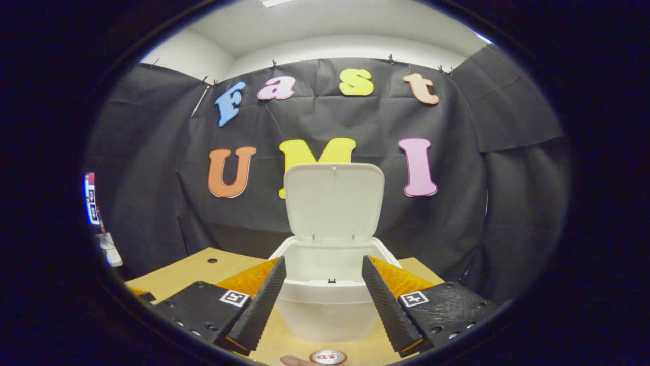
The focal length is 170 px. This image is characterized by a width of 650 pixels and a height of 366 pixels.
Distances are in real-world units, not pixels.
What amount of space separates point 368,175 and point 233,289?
0.32 m

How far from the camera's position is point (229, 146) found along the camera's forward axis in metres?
0.75

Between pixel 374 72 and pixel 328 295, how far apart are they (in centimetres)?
112.9

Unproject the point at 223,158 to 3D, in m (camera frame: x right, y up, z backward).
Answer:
(-0.560, 0.181, -0.746)

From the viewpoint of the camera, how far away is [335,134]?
71.1 centimetres

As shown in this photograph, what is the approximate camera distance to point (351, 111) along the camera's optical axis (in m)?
0.71

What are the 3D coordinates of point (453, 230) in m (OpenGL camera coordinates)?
(0.655, -0.244, -0.609)

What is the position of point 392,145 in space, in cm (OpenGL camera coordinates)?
(30.9, 22.5, -68.1)

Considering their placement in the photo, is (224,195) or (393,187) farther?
(224,195)

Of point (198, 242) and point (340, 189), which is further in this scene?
point (198, 242)

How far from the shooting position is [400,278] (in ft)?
0.29

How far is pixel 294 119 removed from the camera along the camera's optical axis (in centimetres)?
73.3

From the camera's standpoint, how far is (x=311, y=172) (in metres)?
0.34

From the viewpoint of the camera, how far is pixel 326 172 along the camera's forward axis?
1.118 ft

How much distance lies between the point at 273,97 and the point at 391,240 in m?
1.06

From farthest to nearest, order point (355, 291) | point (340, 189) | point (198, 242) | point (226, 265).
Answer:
1. point (198, 242)
2. point (226, 265)
3. point (340, 189)
4. point (355, 291)

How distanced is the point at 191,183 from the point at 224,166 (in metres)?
0.28

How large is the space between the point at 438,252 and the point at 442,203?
0.30 meters

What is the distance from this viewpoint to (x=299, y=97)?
74.1 cm

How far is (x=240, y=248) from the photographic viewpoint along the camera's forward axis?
719mm

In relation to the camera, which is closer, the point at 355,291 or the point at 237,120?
the point at 355,291

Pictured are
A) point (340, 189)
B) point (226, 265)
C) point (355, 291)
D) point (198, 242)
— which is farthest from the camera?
point (198, 242)

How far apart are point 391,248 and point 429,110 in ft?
2.74
